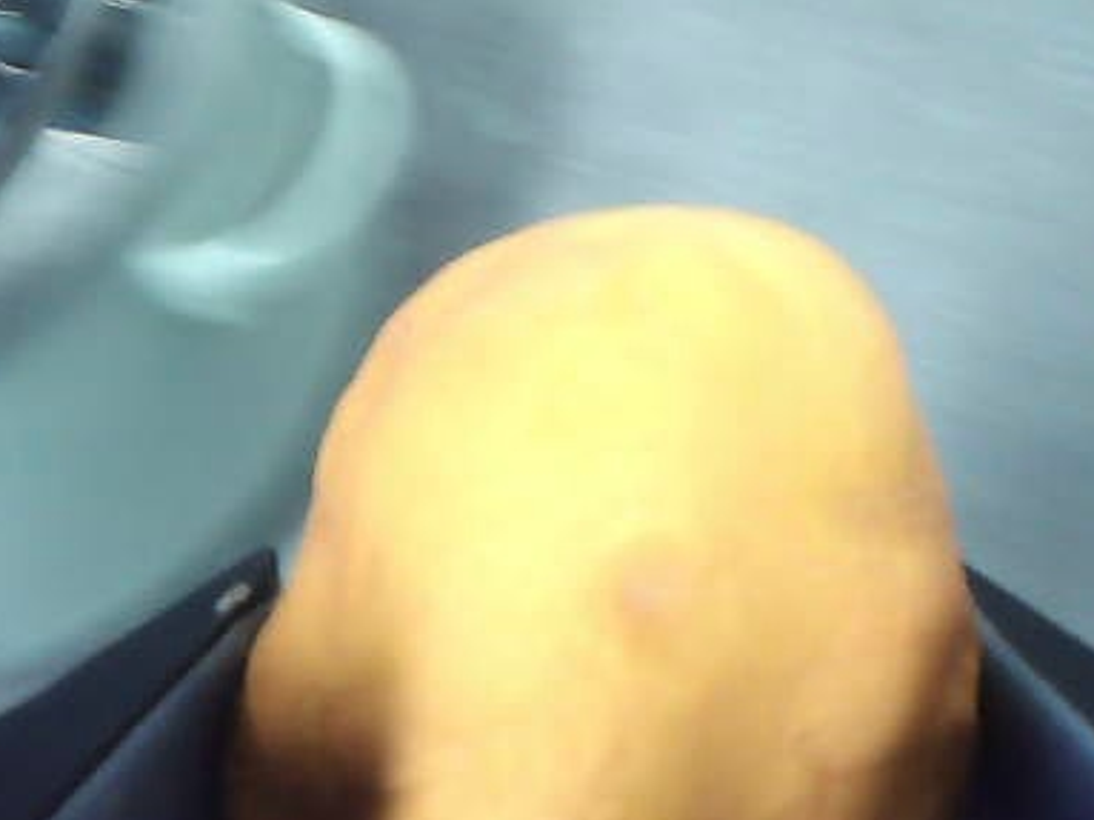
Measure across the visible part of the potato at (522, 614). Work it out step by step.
True size ≈ 5.5 cm
Endpoints: (272, 614), (972, 614)
Apparent size = 972 - 272 = 700 px
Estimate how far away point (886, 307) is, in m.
0.378
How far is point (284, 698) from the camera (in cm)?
9.6
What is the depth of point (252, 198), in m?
0.286
